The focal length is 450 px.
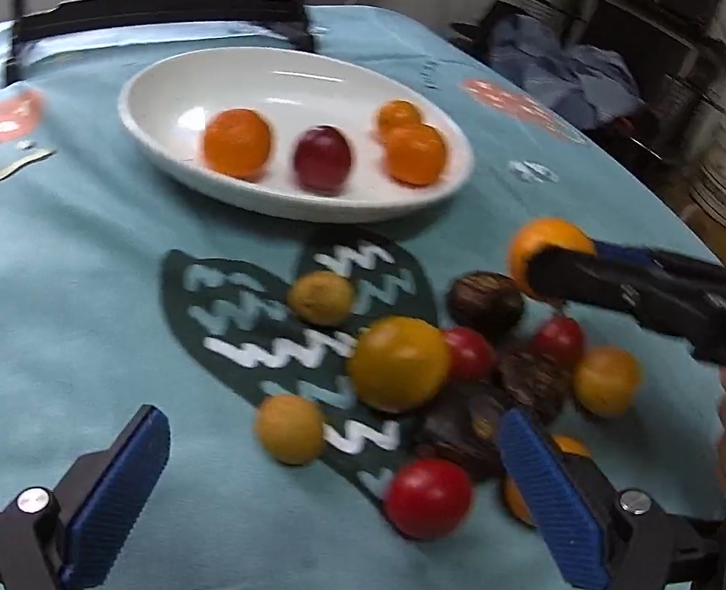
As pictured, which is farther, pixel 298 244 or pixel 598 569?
pixel 298 244

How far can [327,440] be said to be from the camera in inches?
6.86

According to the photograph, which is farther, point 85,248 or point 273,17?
point 273,17

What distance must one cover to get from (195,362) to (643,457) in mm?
235

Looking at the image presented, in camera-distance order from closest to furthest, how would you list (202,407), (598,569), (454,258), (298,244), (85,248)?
(598,569), (202,407), (85,248), (298,244), (454,258)

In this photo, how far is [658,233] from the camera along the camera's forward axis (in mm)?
388

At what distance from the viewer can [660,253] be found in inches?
6.96

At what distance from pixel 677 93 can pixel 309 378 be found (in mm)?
1448

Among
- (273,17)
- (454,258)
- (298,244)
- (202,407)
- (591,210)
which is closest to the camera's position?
(202,407)

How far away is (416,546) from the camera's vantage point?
14.9 centimetres

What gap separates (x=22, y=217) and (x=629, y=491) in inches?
11.39

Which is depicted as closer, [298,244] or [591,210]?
[298,244]

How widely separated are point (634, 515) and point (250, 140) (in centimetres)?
24.9

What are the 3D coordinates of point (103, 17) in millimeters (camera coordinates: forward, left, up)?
(370, 286, 311)

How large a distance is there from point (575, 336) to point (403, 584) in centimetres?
15.2

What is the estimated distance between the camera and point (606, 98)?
980 mm

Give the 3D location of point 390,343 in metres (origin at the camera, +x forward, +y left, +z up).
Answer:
(0.173, -0.011, -0.019)

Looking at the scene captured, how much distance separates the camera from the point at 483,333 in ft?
0.752

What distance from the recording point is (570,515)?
76 millimetres

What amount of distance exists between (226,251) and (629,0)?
65.56 inches

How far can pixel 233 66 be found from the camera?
0.353 m

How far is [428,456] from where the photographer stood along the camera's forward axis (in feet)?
0.542

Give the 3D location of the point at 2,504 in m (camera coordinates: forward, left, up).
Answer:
(0.110, 0.129, -0.078)
